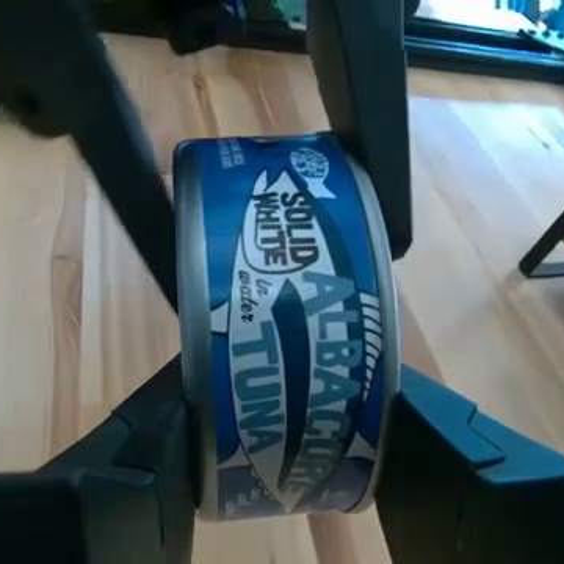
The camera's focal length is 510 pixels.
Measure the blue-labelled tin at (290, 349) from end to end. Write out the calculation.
Real span ≈ 6.6 cm
Endpoints: (280, 139), (298, 511)
Span in the image = √((298 − 280)² + (511 − 139)²) = 372 px
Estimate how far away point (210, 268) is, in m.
0.078
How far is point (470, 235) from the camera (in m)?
0.339
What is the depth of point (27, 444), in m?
0.196
